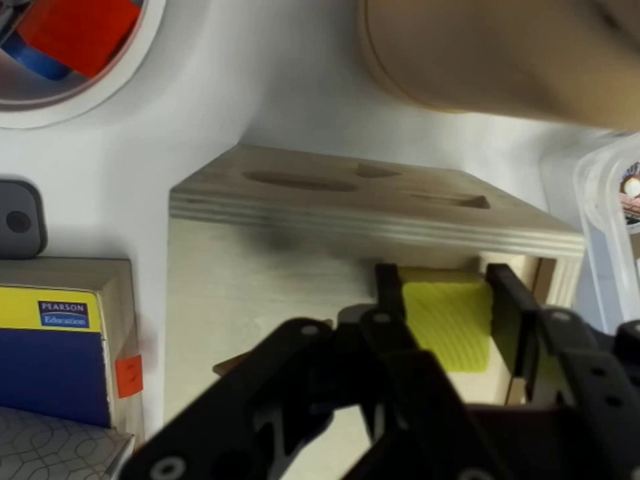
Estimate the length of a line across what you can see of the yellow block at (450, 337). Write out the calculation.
Actual span ≈ 3.1 cm
Edge pixels: (446, 281), (454, 372)
Apparent span = √((454 - 446)² + (372 - 281)²) = 91 px
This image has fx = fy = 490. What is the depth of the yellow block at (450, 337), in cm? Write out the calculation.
Depth = focal length · actual span / apparent span = 490 · 3.1 / 91 = 16.7 cm
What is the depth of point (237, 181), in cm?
18.0
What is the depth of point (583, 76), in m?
0.093
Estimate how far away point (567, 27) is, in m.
0.087
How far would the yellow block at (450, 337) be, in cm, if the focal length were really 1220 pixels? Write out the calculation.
Depth = focal length · actual span / apparent span = 1220 · 3.1 / 91 = 41.6 cm
